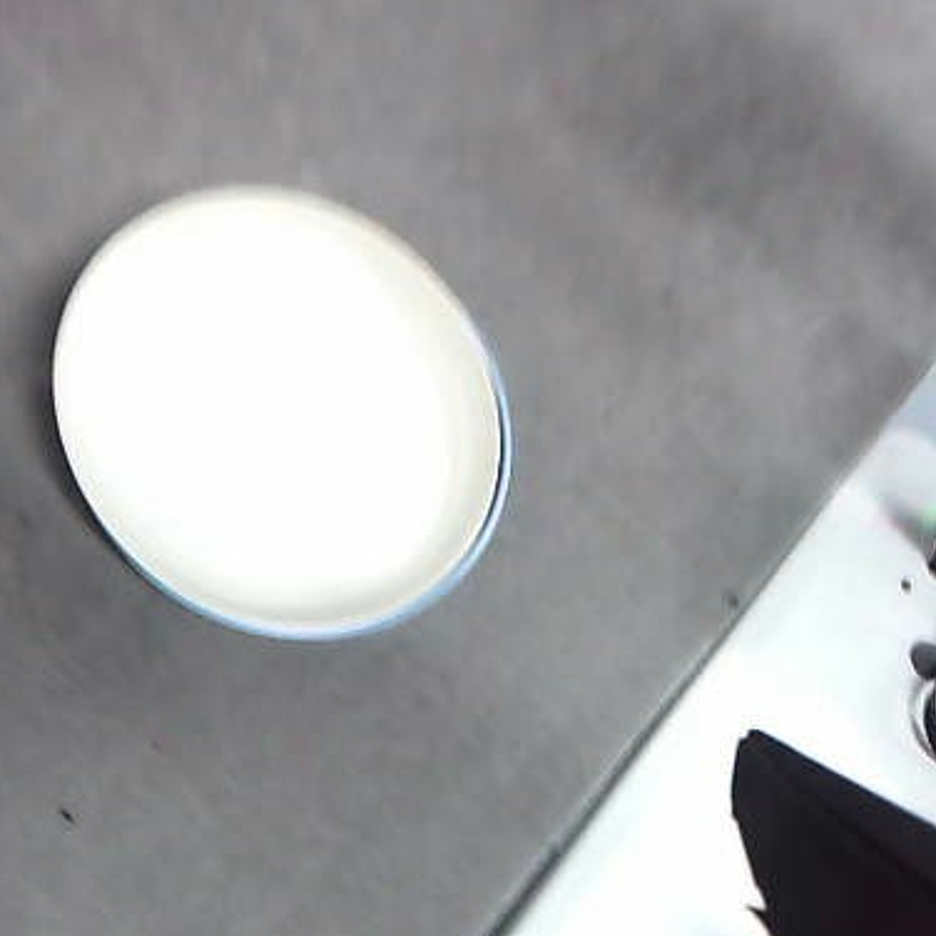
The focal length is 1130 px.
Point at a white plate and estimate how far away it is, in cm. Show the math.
Pixel: (275, 409)
Endpoints: (56, 413), (506, 413)
Apparent span = 506 - 56 = 450 px
Actual span ~ 20.3 cm
Distance = focal length * actual span / apparent span = 1130 * 20.3 / 450 = 51.0 cm
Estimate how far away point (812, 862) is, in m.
0.103
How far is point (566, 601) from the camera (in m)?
0.525
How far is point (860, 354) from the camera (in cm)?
61.2
